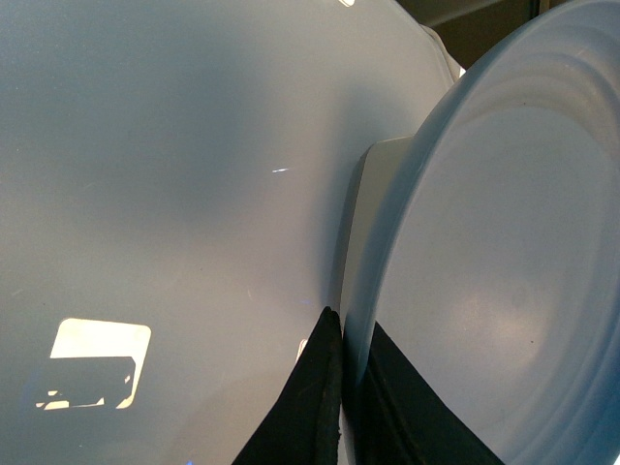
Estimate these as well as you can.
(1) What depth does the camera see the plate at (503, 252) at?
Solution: 14.3 centimetres from the camera.
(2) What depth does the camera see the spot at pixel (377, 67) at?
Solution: 51.9 centimetres from the camera.
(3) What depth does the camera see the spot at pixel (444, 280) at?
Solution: 12.8 centimetres from the camera.
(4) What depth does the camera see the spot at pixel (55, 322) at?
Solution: 28.3 centimetres from the camera.
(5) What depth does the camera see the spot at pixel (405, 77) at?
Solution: 55.9 centimetres from the camera.
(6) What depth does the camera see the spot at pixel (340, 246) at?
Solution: 47.0 centimetres from the camera.
